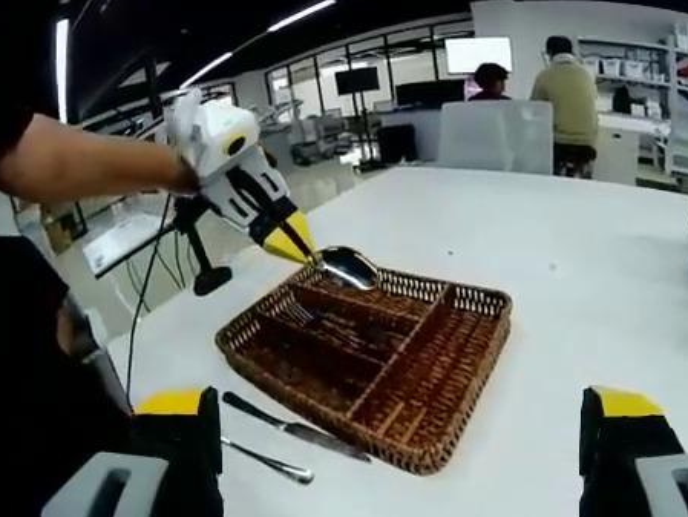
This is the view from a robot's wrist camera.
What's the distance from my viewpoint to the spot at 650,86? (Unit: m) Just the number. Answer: 2.42
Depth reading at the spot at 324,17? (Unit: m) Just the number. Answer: 4.44
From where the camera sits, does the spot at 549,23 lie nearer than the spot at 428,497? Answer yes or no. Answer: No.
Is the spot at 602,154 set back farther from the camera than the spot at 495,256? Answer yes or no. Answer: Yes.
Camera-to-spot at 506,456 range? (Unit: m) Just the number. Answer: 0.24
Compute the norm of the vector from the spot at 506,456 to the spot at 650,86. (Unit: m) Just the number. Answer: 5.15
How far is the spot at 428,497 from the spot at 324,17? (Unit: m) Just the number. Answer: 6.04
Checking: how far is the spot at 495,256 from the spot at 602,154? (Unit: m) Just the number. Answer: 2.31
